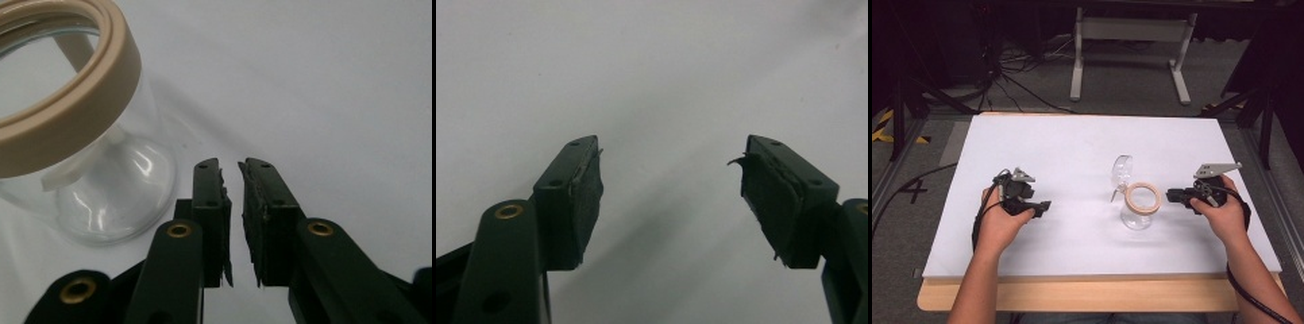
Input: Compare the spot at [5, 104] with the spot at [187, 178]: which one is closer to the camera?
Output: spot at [187, 178]
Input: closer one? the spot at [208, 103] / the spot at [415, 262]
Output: spot at [415, 262]
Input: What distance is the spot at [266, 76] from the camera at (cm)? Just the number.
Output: 21.1
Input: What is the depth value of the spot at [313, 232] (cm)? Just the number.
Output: 6.8
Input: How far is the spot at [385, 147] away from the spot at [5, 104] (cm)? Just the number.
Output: 26.7
